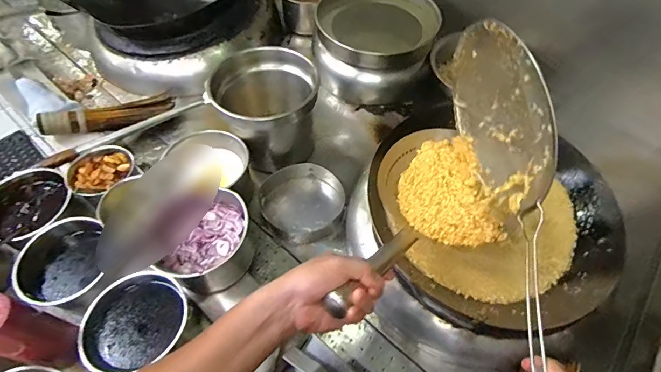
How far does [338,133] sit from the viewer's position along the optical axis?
1071 millimetres

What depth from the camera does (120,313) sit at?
0.657m

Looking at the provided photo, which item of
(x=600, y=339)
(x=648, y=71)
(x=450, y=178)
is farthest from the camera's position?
(x=648, y=71)

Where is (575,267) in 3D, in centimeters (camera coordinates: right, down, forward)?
(42.7, 14.1, 62.1)

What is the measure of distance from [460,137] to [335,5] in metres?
0.679

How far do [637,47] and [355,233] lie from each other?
0.823m

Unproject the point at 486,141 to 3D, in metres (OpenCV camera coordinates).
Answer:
(0.239, -0.067, 0.547)

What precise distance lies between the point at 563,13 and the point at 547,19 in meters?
0.037

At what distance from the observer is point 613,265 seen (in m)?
0.597

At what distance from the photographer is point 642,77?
875 millimetres

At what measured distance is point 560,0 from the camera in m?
0.901

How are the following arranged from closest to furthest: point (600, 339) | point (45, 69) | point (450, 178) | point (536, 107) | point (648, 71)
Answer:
point (536, 107) < point (450, 178) < point (600, 339) < point (648, 71) < point (45, 69)

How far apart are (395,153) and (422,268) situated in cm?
20.5

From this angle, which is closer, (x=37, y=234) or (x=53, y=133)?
(x=37, y=234)

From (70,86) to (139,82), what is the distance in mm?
205

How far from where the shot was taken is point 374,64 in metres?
0.952

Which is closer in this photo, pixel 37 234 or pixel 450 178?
pixel 450 178

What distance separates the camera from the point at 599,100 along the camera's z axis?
957mm

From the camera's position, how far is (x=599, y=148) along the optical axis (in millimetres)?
1008

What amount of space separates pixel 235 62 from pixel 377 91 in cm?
39.4

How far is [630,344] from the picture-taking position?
653 millimetres

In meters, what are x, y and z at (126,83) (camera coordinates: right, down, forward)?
(-0.565, -0.289, 1.089)

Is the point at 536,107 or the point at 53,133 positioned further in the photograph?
the point at 53,133
